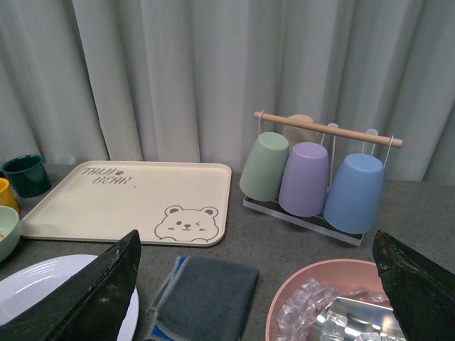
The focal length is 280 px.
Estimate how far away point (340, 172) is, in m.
0.42
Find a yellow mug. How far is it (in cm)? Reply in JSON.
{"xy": [7, 199], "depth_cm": 53.5}
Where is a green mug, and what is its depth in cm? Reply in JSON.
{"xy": [25, 173], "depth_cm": 58.9}
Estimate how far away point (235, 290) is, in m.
0.38
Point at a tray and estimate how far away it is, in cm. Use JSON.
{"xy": [174, 202], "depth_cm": 59.0}
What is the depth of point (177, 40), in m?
0.54
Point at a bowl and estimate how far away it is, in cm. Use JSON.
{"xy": [10, 223], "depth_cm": 48.8}
